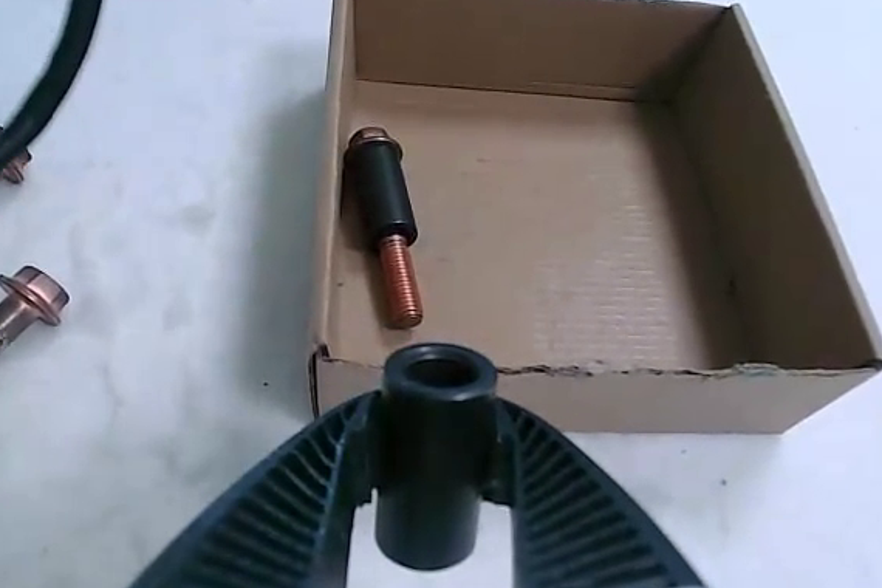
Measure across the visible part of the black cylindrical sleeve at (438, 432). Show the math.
Physical size ≈ 4.4 cm
Edge pixels: (435, 570), (441, 344)
Size in pixels = √((441 - 435)² + (570 - 344)²) = 226 px
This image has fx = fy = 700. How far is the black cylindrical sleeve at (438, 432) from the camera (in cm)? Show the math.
Depth = focal length × physical size / size in pixels = 700 × 4.4 / 226 = 13.6 cm
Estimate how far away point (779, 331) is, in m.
0.240
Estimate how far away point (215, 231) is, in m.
0.249
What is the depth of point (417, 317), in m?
0.231
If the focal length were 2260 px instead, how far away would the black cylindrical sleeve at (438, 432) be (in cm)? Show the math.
Depth = focal length × physical size / size in pixels = 2260 × 4.4 / 226 = 44.0 cm
